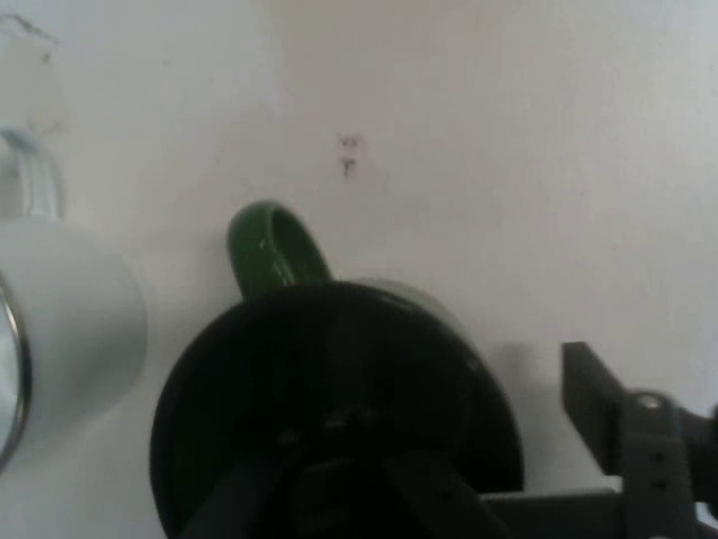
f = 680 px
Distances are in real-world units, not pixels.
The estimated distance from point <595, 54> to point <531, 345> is ninety-eight millimetres.
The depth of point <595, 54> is two hundred twenty-three millimetres.
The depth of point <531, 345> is two hundred thirty-three millimetres.
